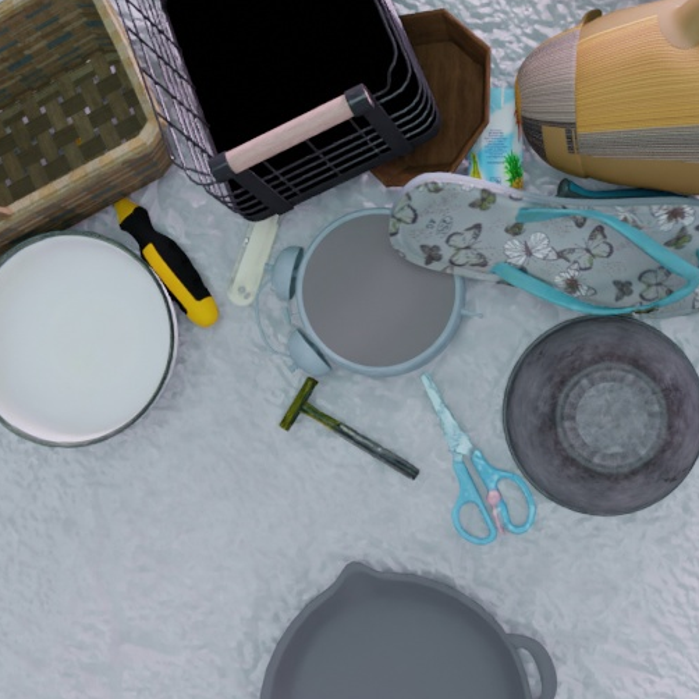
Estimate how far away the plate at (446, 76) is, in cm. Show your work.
Edges: (440, 9), (406, 184)
Physical size across the view ≈ 12.7 cm
Size in the image = √((440 - 406)² + (184 - 9)²) = 178 px
Focal length ≈ 1280 px
Depth = focal length × physical size / size in the image = 1280 × 12.7 / 178 = 91.3 cm
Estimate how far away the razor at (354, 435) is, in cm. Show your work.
Edges: (281, 416), (419, 470)
Physical size across the view ≈ 10.8 cm
Size in the image = √((419 - 281)² + (470 - 416)²) = 148 px
Depth = focal length × physical size / size in the image = 1280 × 10.8 / 148 = 93.4 cm
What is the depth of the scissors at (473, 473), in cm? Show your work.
Edges: (430, 376), (467, 540)
Physical size across the view ≈ 12.2 cm
Size in the image = √((467 - 430)² + (540 - 376)²) = 168 px
Depth = focal length × physical size / size in the image = 1280 × 12.2 / 168 = 93.0 cm
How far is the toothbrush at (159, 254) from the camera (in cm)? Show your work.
Edges: (118, 199), (215, 323)
Physical size across the view ≈ 11.7 cm
Size in the image = √((215 - 118)² + (323 - 199)²) = 157 px
Depth = focal length × physical size / size in the image = 1280 × 11.7 / 157 = 95.4 cm
